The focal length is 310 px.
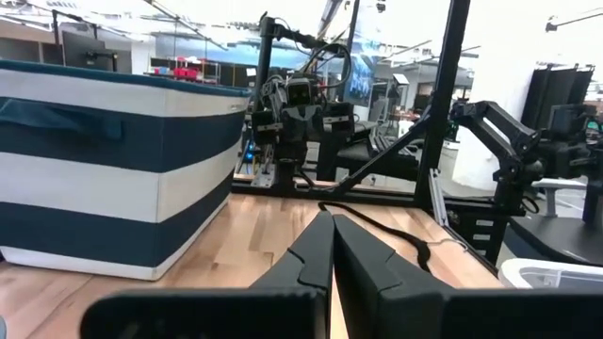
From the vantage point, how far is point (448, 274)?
536mm

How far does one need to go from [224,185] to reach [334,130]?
0.27 m

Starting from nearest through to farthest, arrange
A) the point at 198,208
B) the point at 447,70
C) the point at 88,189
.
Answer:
the point at 88,189, the point at 198,208, the point at 447,70

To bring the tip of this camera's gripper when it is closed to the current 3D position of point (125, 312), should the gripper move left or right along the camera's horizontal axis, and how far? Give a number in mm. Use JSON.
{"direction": "left", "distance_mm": 31}

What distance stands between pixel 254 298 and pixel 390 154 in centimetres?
89.2

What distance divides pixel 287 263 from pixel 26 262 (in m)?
0.52

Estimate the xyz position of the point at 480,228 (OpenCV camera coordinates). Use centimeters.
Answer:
(51.6, 16.4, 89.0)

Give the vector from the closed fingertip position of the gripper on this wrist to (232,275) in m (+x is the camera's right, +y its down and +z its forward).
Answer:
(-0.120, 0.138, 0.355)

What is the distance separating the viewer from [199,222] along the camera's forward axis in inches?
21.25

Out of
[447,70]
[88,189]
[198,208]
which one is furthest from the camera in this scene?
[447,70]

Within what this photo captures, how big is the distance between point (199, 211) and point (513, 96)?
179.11 inches

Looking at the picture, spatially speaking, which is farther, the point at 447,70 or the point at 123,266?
the point at 447,70

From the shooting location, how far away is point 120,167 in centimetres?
35.3

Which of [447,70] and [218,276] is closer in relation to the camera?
[218,276]

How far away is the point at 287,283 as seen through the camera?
60mm

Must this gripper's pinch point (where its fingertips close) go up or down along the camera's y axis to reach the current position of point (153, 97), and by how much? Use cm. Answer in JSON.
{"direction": "up", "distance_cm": 10.0}

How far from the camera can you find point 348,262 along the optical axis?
0.08 m

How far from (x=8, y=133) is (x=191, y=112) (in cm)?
19.8

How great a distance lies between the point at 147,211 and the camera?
376 mm

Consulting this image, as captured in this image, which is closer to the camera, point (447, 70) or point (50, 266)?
point (50, 266)

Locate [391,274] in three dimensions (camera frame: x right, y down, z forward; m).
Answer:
(0.018, 0.021, 0.064)

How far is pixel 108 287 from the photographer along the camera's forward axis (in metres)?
0.40

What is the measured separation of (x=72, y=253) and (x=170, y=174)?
0.575 ft

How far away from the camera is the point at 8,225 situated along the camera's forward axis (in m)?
0.39

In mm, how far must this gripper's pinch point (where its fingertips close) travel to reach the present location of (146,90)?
293

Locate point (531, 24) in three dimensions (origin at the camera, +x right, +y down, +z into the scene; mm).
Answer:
(2744, -1791, 3639)

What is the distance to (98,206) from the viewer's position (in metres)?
0.37
